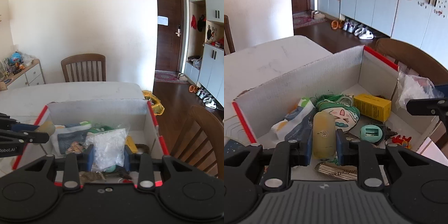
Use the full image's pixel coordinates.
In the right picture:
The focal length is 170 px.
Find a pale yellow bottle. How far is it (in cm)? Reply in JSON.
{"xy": [323, 134], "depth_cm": 14.4}
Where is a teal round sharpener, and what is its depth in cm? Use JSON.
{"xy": [371, 134], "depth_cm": 27.3}
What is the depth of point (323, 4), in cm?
272.1
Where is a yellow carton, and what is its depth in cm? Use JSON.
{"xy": [372, 106], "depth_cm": 30.2}
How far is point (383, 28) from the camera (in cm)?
197.4
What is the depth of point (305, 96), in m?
0.325
